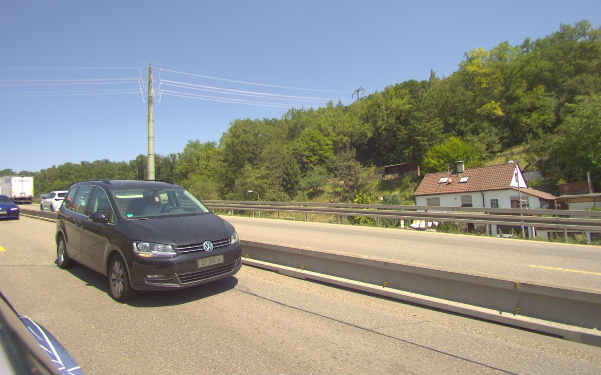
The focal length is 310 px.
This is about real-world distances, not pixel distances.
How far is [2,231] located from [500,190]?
4011cm

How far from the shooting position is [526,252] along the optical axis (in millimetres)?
7292

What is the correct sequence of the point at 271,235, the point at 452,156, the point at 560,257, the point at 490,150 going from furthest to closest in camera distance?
1. the point at 490,150
2. the point at 452,156
3. the point at 271,235
4. the point at 560,257

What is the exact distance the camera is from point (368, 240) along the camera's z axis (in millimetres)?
9369

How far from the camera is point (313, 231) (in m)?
11.7

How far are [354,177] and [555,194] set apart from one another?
24.7 meters

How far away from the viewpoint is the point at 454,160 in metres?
46.2

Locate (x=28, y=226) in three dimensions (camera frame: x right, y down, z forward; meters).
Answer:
(-12.81, 1.86, 14.97)

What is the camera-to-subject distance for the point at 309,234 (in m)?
10.8

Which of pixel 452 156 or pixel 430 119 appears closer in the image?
pixel 452 156

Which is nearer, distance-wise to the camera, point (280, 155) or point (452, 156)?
point (452, 156)

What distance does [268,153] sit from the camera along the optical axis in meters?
71.8

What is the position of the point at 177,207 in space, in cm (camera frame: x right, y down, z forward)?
(-242, 43, 638)

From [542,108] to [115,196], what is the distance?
236ft

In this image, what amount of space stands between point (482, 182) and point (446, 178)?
497cm

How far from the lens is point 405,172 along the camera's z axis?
63.9 metres

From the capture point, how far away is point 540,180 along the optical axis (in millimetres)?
42163

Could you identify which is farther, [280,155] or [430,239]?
[280,155]

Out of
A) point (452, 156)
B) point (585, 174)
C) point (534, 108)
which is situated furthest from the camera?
point (534, 108)

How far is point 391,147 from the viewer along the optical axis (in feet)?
254

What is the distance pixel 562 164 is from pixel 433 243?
43256 millimetres

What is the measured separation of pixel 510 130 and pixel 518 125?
3.00m

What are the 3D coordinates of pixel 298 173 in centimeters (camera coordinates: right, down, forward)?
(71, -310, 7454)
